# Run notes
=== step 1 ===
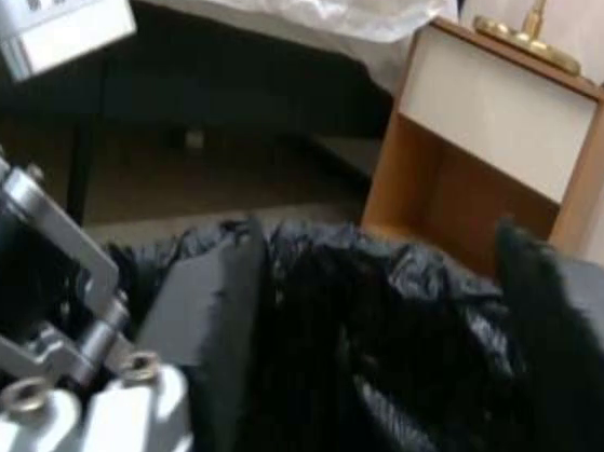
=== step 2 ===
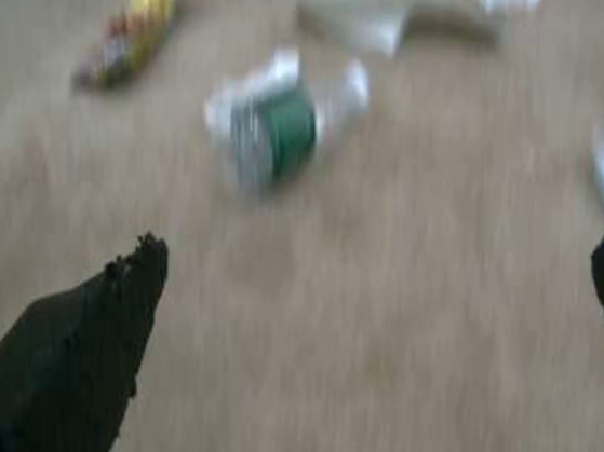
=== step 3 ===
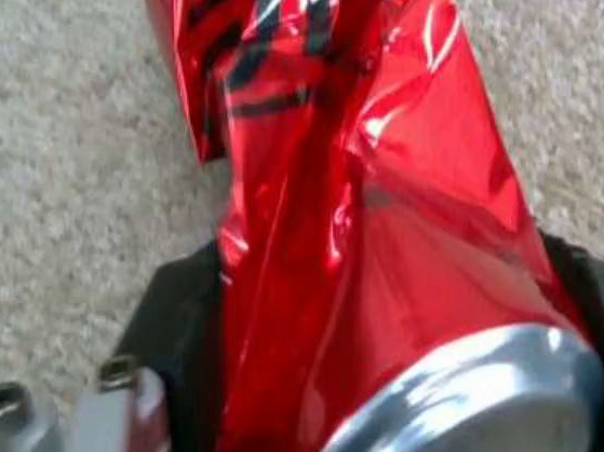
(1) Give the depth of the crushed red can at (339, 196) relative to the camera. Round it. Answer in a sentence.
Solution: The camera is 0.10 m from the crushed red can at (339, 196).
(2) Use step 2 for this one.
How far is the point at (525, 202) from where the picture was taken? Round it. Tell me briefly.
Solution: About 0.49 m from the camera.
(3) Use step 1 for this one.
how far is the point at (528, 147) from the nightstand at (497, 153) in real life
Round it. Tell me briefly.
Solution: About 0.06 m apart.
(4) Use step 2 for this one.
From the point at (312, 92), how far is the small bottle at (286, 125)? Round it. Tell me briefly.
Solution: Best guess: 0.14 m.
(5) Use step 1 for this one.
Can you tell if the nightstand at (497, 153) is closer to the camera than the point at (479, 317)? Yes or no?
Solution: No.
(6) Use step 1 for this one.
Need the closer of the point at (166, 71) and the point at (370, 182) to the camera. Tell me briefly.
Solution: Closer: the point at (166, 71)
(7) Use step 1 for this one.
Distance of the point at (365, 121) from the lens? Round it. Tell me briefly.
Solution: Around 1.17 m.
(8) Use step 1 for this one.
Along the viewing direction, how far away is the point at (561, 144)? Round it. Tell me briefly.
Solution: 0.89 m or so.
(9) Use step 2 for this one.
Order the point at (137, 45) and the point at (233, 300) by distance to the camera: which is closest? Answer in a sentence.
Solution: The nearer one is the point at (233, 300).
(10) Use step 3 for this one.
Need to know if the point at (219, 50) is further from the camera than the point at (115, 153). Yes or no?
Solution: No.
